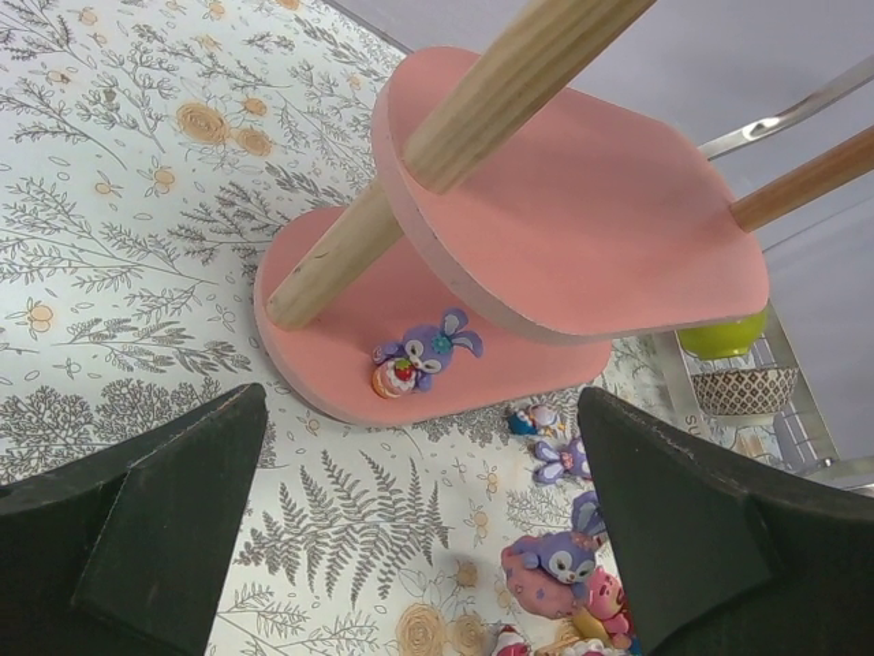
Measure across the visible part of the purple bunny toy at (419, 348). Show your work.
True size ~ 3.6 cm
Endpoints: (409, 329), (433, 375)
Size in pixels = sqrt((433 - 409)**2 + (375 - 329)**2) = 52 px
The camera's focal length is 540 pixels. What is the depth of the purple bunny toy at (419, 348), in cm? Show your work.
Depth = focal length * true size / size in pixels = 540 * 3.6 / 52 = 37.4 cm
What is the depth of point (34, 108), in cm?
34.5
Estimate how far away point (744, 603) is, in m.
0.073
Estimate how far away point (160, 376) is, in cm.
32.7
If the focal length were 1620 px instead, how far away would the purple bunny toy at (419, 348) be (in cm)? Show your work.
Depth = focal length * true size / size in pixels = 1620 * 3.6 / 52 = 112.2 cm
